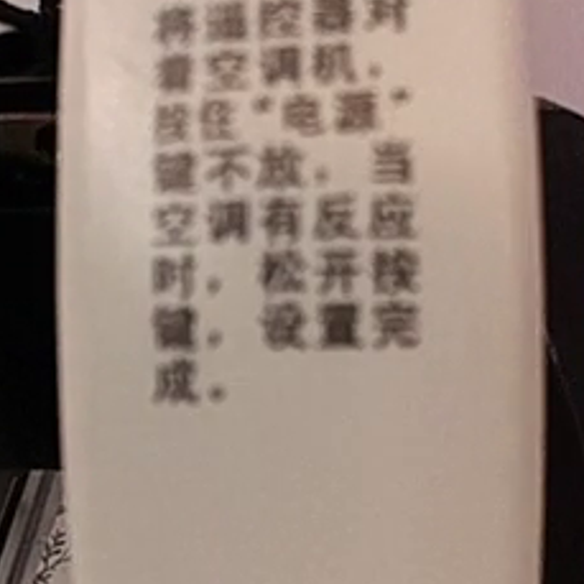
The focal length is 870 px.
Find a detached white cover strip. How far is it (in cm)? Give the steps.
Location: (304, 371)
Endpoints: (65, 385), (541, 385)
Span in pixels = 541 - 65 = 476 px
True span ≈ 2.8 cm
Depth = focal length × true span / span in pixels = 870 × 2.8 / 476 = 5.1 cm
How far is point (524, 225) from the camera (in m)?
0.049
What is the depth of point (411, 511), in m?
0.049
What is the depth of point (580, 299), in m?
0.098
